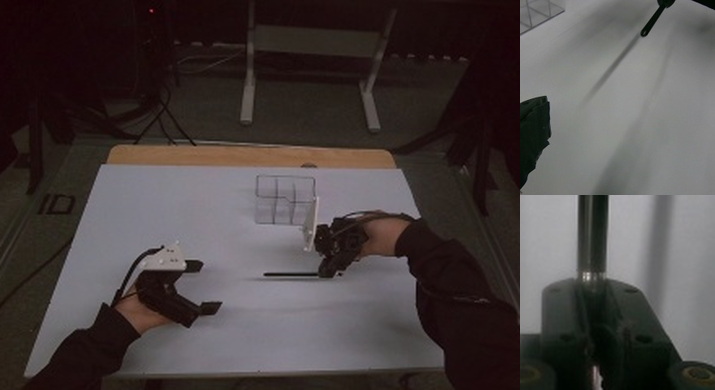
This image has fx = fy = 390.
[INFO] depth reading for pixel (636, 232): 17.3 centimetres
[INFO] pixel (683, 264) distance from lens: 17.6 centimetres
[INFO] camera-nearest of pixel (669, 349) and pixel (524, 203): pixel (669, 349)
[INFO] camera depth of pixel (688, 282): 17.7 centimetres
